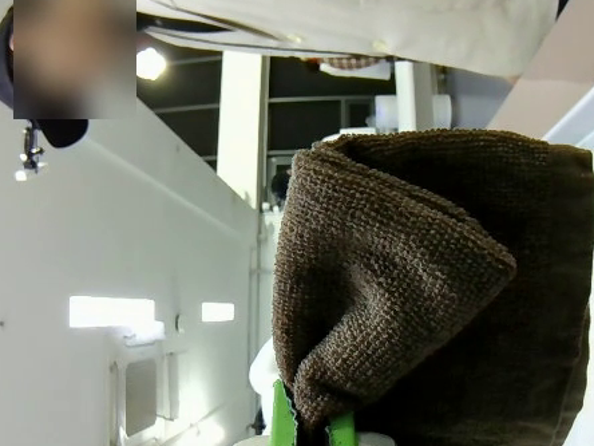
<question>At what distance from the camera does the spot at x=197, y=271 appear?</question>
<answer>3.99 m</answer>
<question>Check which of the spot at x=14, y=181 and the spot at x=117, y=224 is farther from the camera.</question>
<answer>The spot at x=117, y=224</answer>
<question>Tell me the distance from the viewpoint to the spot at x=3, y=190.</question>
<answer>2.02 m</answer>
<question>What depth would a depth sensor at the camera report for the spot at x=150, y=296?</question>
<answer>3.24 m</answer>
